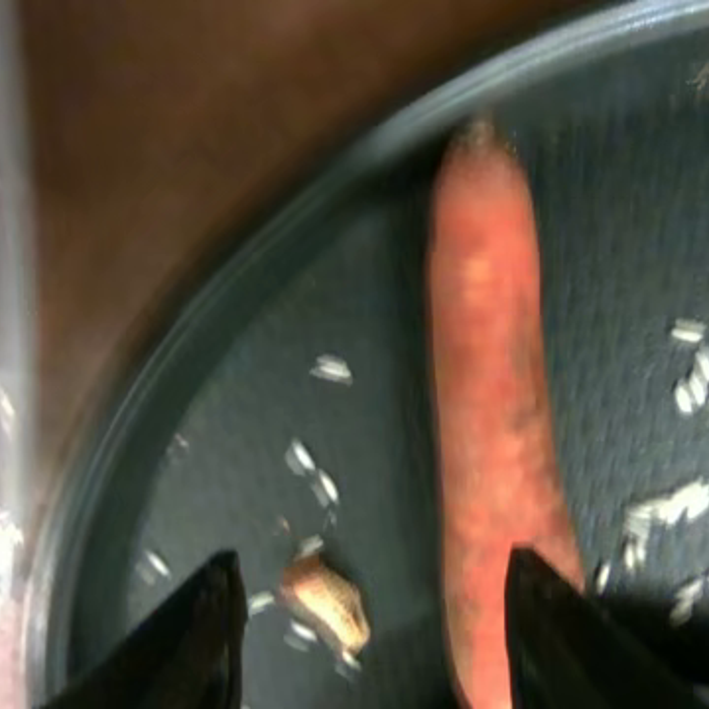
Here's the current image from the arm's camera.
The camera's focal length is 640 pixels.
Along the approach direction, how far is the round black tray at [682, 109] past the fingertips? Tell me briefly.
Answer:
0.061m in the pointing direction.
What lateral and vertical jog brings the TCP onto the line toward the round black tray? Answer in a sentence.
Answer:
The move is 0.059m to the right and 0.061m up.
